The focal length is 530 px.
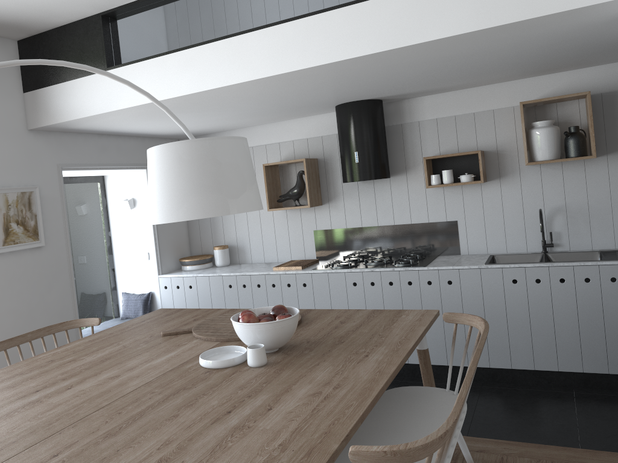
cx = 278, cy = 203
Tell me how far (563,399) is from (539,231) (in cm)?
131

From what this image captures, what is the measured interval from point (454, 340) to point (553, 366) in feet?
5.98

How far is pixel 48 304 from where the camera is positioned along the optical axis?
165 inches

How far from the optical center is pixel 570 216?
418cm

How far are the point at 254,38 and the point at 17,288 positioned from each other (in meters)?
2.54

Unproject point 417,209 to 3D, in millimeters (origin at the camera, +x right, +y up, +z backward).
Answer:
(1232, -58, -4721)

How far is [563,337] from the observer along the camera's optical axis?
3.75m

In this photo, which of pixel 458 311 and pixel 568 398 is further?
pixel 458 311

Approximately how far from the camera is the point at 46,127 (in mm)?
4143

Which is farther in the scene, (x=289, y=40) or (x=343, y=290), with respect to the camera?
(x=343, y=290)

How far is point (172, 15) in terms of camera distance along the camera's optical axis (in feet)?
11.7

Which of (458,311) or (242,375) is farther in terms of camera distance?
(458,311)

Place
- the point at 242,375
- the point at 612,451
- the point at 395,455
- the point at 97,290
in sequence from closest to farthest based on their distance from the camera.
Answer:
the point at 395,455 → the point at 242,375 → the point at 612,451 → the point at 97,290

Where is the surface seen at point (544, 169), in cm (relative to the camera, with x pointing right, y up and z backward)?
(212, 27, -425)

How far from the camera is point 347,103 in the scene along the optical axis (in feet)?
14.8

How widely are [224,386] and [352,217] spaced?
316cm

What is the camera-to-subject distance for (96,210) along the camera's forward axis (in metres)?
5.50

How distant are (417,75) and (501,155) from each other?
1238 millimetres

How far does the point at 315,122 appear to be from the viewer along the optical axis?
5114 mm

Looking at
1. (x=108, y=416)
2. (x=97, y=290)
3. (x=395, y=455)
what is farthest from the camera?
(x=97, y=290)

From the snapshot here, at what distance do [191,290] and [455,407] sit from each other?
3955 millimetres

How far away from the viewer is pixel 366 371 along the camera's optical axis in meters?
2.02

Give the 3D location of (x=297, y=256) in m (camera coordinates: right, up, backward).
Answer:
(0.19, -0.53, -5.29)
